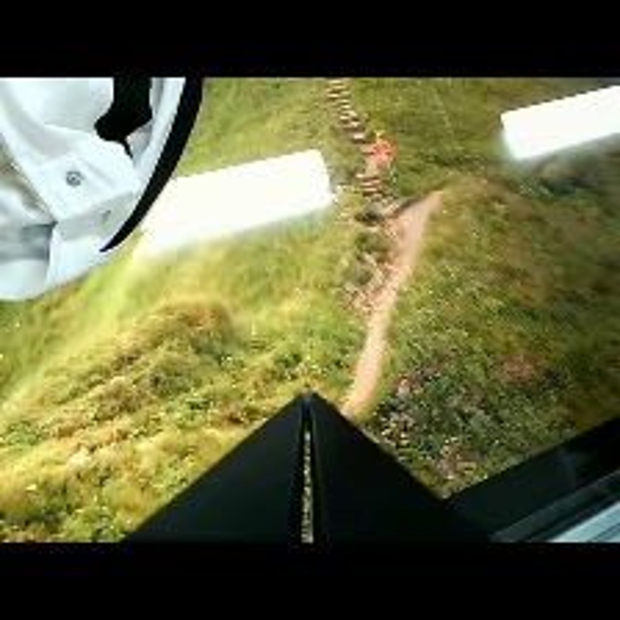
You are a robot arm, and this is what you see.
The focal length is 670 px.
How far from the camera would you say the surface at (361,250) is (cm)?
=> Its depth is about 54.2 cm.
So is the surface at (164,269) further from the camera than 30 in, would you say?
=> No.
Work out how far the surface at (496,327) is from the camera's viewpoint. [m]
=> The camera is 0.564 m from the surface at (496,327).
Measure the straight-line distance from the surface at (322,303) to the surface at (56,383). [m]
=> Roughly 0.205 m.
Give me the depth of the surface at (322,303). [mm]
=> About 522 mm from the camera.
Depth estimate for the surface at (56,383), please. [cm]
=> Close to 45.3 cm.
